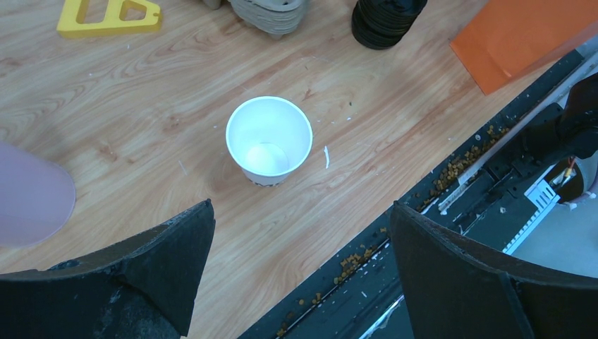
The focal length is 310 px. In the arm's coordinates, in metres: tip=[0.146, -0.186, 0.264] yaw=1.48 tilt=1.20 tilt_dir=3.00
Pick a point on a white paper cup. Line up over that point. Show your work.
White paper cup: pixel (269, 127)
Where the gripper would land: (273, 245)
Offset right in the image ~ -0.015 m
Offset up in the image ~ 0.138 m
Image right, in the arm's axes = (cos(yaw), sin(yaw)) = (cos(1.48), sin(1.48)) = (0.091, 0.996)
Image up, in the arm's axes = (-sin(yaw), cos(yaw)) = (-0.996, 0.091)
Move = offset right * image right + offset up * image up = -0.015 * (0.091, 0.996) + 0.138 * (-0.996, 0.091) = (-0.139, -0.002) m
Goal = tip + move = (0.146, -0.186) + (-0.139, -0.002) = (0.007, -0.188) m
Length of the move = sqrt((-0.139)**2 + (-0.002)**2) = 0.139 m
Lined up before the move (within 0.02 m)? 0.139 >= 0.02, so no
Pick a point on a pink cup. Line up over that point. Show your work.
Pink cup: pixel (38, 195)
Where the gripper would land: (273, 245)
Offset right in the image ~ -0.244 m
Offset up in the image ~ 0.038 m
Image right, in the arm's axes = (cos(yaw), sin(yaw)) = (cos(1.48), sin(1.48)) = (0.091, 0.996)
Image up, in the arm's axes = (-sin(yaw), cos(yaw)) = (-0.996, 0.091)
Move = offset right * image right + offset up * image up = -0.244 * (0.091, 0.996) + 0.038 * (-0.996, 0.091) = (-0.060, -0.240) m
Goal = tip + move = (0.146, -0.186) + (-0.060, -0.240) = (0.086, -0.426) m
Length of the move = sqrt((-0.060)**2 + (-0.240)**2) = 0.247 m
Lined up before the move (within 0.02 m)? 0.247 >= 0.02, so no
